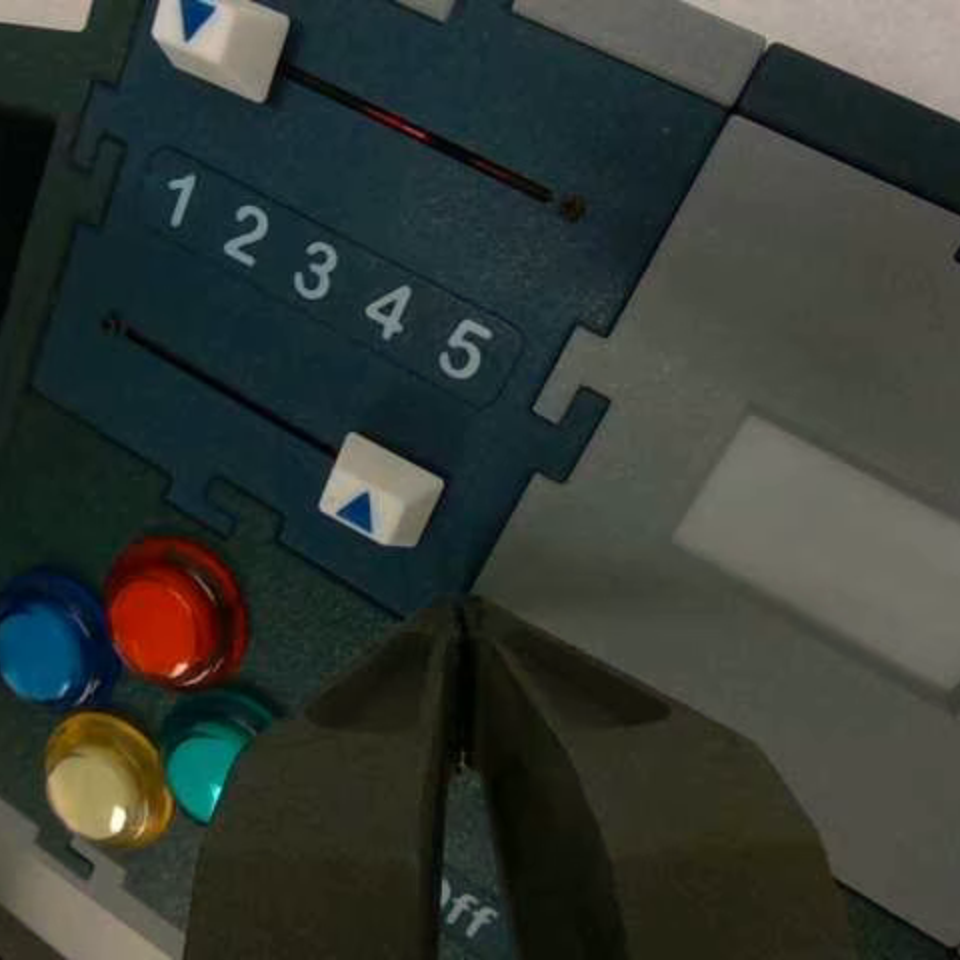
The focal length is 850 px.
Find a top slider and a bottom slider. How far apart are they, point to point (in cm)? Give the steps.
Top slider: pixel (217, 43), depth ≈ 13.0 cm
Bottom slider: pixel (381, 493), depth ≈ 13.9 cm
Difference across the image ≈ 7.4 cm
Depth difference = 13.9 − 13.0 = 0.9 cm
Total distance = √(difference across the image² + depth difference²) = √(7.4² + 0.9²) = 7.5 cm
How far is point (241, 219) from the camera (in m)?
0.151
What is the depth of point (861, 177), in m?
0.121
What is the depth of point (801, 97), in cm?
12.1
